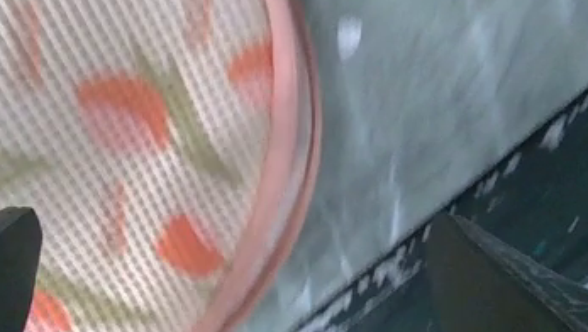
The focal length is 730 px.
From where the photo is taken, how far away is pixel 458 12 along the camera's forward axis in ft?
0.858

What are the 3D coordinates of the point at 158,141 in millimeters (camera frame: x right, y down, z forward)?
(-38, -7, 203)

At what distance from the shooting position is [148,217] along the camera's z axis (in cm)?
20.9

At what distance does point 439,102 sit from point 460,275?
148 mm

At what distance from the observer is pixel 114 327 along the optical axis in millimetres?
213

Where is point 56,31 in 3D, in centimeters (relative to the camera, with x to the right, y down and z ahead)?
(-6.1, -3.5, 18.5)

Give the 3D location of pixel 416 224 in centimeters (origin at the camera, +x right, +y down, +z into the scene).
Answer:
(4.5, 2.2, 27.6)

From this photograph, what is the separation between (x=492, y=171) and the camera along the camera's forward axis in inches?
10.90

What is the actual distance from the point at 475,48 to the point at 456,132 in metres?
0.031

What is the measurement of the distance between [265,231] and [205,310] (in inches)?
1.17

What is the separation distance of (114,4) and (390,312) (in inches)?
6.22

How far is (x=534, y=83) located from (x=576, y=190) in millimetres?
46

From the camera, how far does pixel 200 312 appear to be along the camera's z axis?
220mm

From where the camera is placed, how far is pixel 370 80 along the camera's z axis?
0.854 ft

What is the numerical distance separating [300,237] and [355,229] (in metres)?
0.020

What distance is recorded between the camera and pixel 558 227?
0.287 meters

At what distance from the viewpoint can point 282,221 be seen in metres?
0.228

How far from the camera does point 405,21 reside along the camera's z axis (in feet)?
0.848
